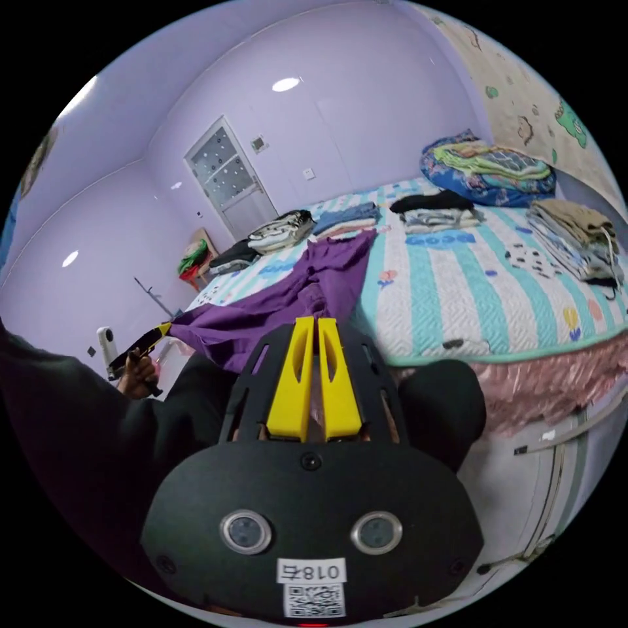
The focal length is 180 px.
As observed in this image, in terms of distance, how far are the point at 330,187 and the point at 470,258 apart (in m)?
1.555

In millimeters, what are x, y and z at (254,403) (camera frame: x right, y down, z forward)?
(-25, 33, 66)

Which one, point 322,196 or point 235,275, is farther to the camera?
point 322,196

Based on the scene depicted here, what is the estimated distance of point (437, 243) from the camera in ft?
1.556

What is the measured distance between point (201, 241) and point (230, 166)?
126.7 cm

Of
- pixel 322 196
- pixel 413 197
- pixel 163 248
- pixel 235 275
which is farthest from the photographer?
pixel 163 248

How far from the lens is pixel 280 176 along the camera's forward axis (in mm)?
1499

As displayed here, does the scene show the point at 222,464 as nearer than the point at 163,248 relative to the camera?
Yes

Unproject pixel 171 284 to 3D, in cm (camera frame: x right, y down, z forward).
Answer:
(-216.3, -52.3, 220.2)

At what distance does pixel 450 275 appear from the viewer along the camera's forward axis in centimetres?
36.0

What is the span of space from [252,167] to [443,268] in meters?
2.091

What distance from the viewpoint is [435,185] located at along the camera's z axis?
2.880 ft

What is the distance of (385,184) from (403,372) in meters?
1.637

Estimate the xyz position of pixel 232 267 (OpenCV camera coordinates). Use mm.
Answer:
(-509, -316, 1021)

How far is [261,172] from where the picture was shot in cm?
150.3

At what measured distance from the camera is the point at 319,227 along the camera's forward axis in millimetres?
839

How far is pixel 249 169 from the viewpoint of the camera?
1.494 meters

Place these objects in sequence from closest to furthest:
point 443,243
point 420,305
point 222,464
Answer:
point 222,464 → point 420,305 → point 443,243

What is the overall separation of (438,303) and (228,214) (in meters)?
2.594

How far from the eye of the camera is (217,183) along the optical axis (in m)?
1.704

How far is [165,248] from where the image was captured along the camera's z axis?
2.070 meters

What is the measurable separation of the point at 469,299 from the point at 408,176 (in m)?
1.501

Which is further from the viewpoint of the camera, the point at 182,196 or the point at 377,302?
the point at 182,196
